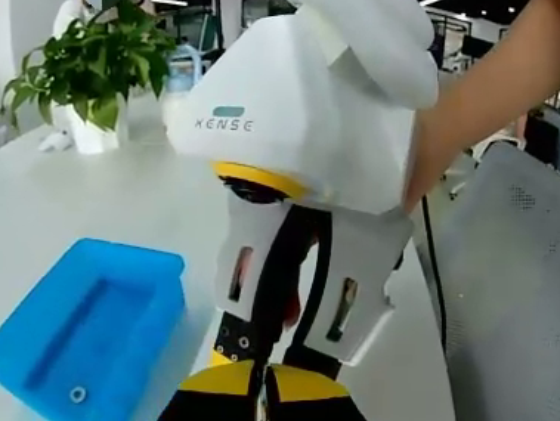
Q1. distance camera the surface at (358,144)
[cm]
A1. 8.4 cm

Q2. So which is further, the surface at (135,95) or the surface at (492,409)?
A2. the surface at (135,95)

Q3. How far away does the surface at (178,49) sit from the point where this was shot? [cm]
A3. 62.3 cm

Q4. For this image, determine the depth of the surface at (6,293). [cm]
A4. 25.2 cm

